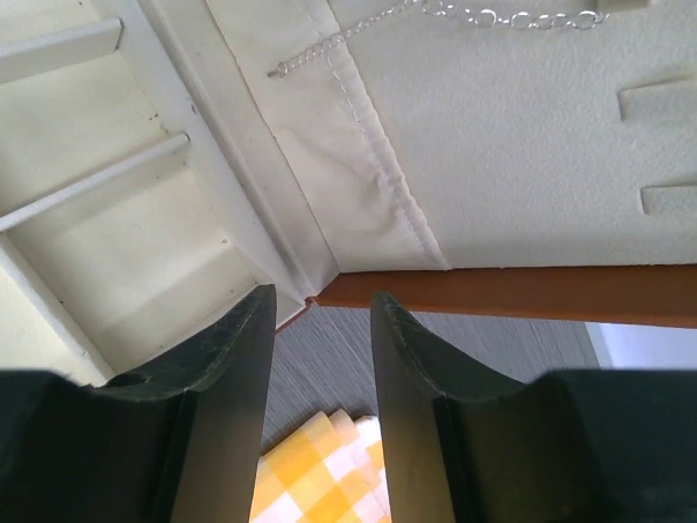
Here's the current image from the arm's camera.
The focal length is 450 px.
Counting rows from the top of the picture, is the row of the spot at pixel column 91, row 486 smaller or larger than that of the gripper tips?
The row number is larger for the spot at pixel column 91, row 486.
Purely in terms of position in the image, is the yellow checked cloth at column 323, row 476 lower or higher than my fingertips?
In the image, the yellow checked cloth at column 323, row 476 appears lower than the fingertips.
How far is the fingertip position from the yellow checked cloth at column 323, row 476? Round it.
The gap is 17 cm.
